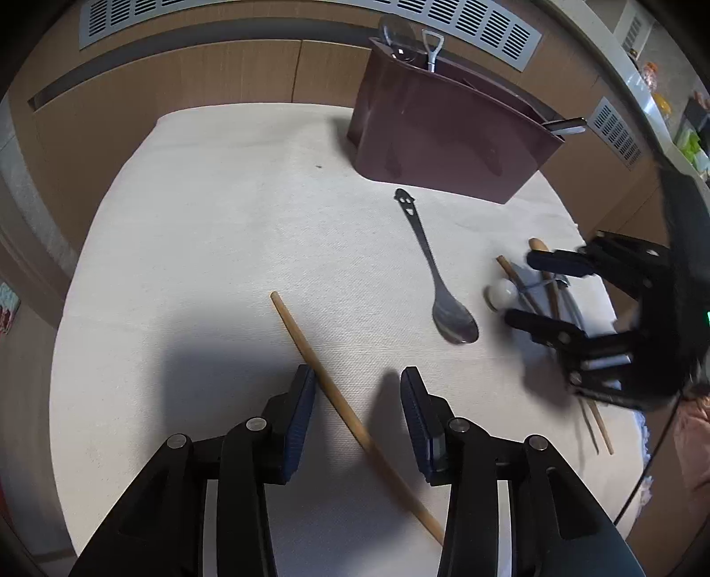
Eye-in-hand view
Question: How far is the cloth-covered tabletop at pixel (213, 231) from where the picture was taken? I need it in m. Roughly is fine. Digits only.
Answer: 0.15

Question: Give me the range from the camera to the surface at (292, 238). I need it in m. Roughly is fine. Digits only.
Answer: 0.16

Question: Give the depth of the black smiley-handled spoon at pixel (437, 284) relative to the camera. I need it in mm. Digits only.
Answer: 176

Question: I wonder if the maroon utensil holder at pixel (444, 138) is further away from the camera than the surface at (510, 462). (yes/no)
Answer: yes

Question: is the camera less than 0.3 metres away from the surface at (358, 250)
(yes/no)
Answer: yes

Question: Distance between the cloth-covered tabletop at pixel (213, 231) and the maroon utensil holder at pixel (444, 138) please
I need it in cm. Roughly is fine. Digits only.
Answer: 18

